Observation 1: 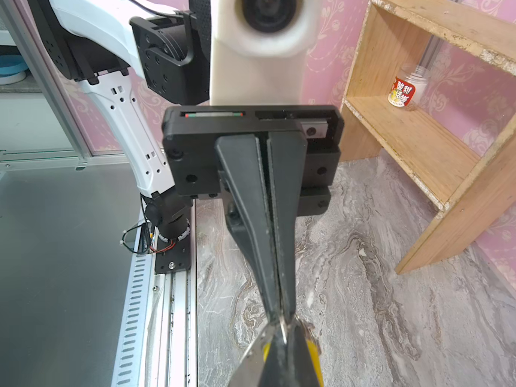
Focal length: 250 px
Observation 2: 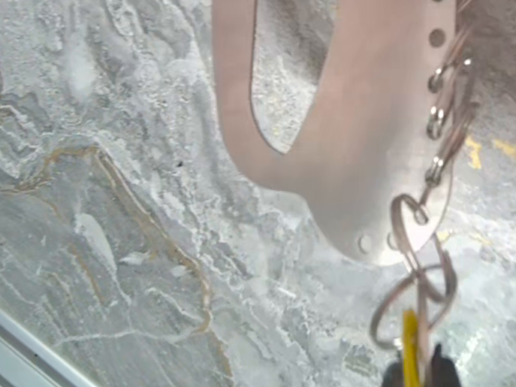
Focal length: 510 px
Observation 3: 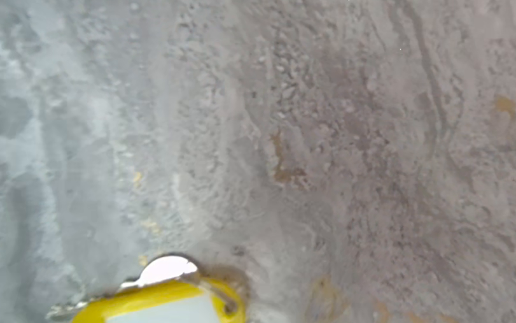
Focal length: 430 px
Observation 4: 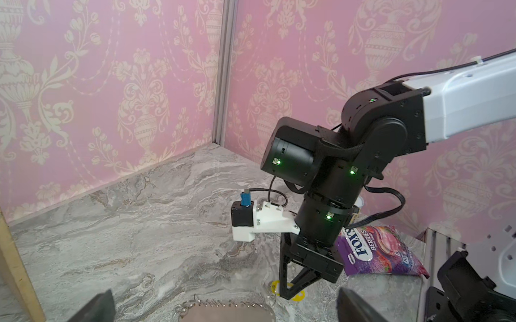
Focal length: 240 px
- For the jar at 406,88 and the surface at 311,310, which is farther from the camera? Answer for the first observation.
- The jar at 406,88
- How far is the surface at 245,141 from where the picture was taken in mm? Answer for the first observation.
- 124 mm
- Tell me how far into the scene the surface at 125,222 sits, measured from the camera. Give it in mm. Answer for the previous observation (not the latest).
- 127 mm
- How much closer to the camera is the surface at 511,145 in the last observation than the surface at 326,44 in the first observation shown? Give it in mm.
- 100 mm
